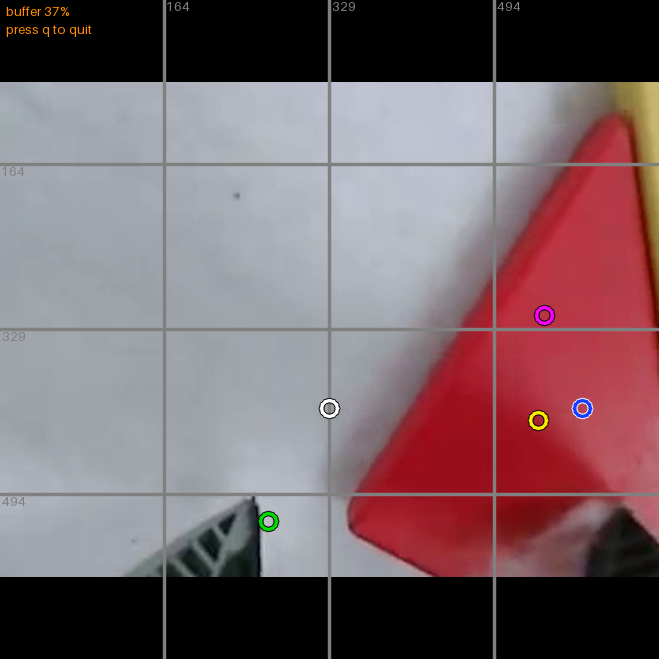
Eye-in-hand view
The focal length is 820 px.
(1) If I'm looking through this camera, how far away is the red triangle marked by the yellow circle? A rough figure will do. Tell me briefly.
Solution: Close to 4 inches.
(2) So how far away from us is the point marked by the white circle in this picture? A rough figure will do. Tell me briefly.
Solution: Somewhere near 4 inches.
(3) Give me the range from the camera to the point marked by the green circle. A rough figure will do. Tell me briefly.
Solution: Depth: 5 inches.
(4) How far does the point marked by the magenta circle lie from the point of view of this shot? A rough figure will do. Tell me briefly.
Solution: 4 inches or so.
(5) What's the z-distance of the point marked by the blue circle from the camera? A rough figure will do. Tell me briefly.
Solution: Somewhere near 4 inches.
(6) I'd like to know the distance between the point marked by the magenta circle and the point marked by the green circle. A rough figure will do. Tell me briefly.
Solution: It comes to 2 inches.
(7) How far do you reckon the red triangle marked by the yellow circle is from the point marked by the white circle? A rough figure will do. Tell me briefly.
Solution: Roughly 1 inch in a straight line.
